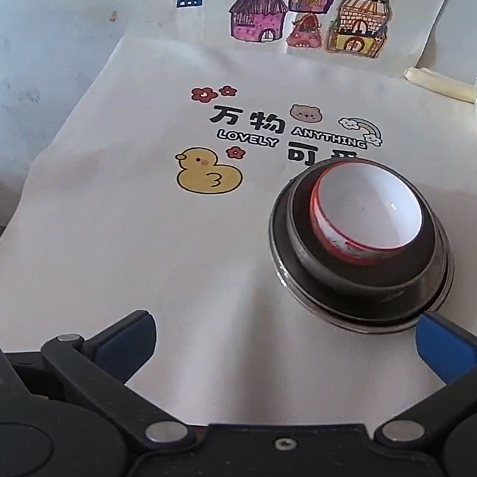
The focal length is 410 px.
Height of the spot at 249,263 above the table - 0.0cm
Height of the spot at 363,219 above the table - 6.5cm
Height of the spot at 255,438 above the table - 22.2cm
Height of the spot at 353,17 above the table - 7.8cm
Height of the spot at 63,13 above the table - 3.6cm
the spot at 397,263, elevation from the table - 5.6cm
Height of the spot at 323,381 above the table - 0.0cm
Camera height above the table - 29.0cm
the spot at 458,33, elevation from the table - 9.6cm
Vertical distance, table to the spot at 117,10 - 4.2cm
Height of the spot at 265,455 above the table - 22.5cm
